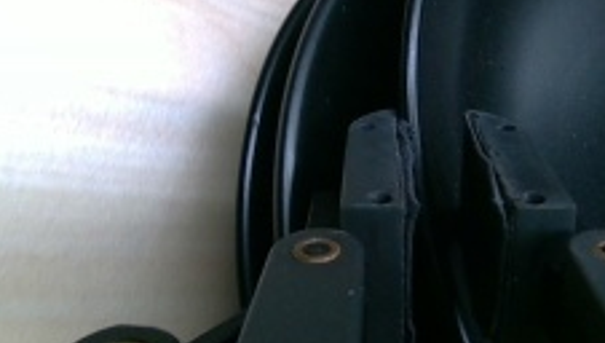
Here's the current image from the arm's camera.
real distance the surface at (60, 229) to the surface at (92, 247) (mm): 7
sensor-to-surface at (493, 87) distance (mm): 157
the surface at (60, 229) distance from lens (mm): 119
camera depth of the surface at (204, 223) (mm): 132
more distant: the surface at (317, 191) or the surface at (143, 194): surface at (143, 194)
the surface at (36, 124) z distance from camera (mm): 124
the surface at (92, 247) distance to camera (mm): 121
